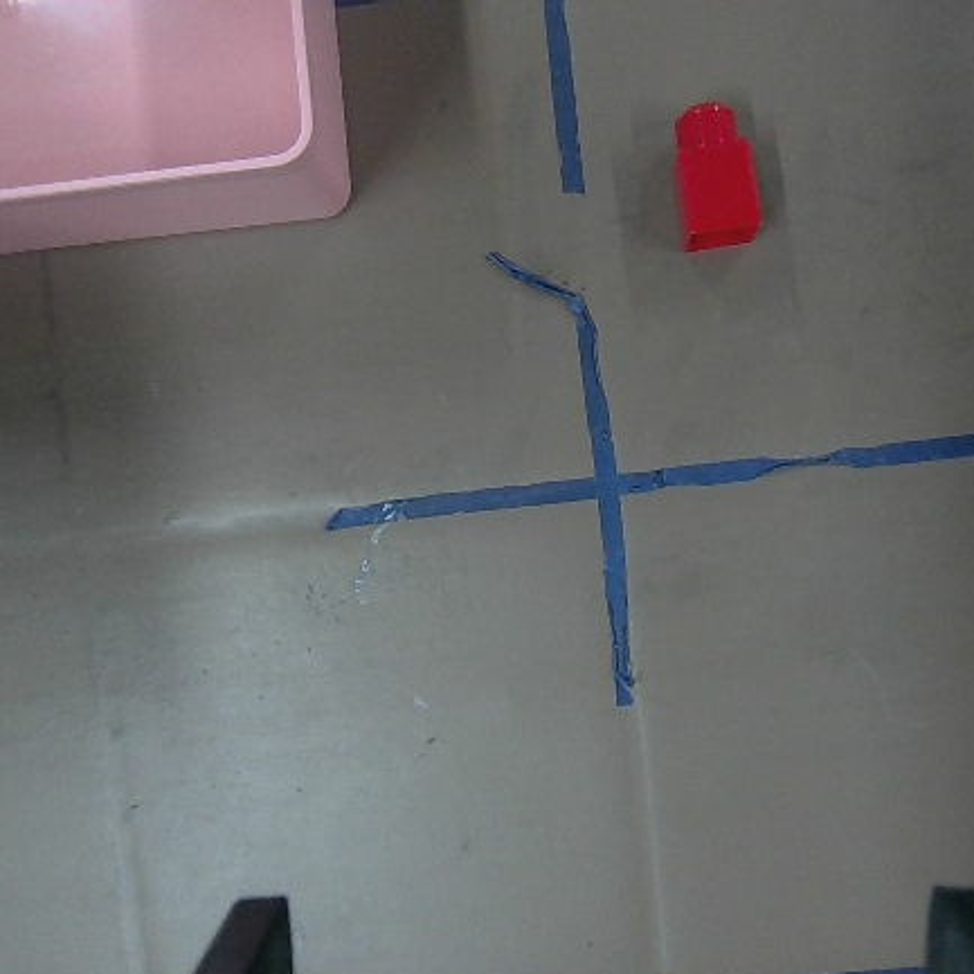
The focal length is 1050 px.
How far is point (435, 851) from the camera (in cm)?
49.3
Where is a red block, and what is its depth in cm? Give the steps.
Position in the image: (718, 181)
Opposite edges: (706, 101), (726, 246)
Apparent span = √((726 - 706)² + (246 - 101)²) = 146 px
Real span ≈ 6.2 cm
Distance = focal length × real span / apparent span = 1050 × 6.2 / 146 = 44.6 cm
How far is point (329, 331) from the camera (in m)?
0.488
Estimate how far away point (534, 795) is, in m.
0.489
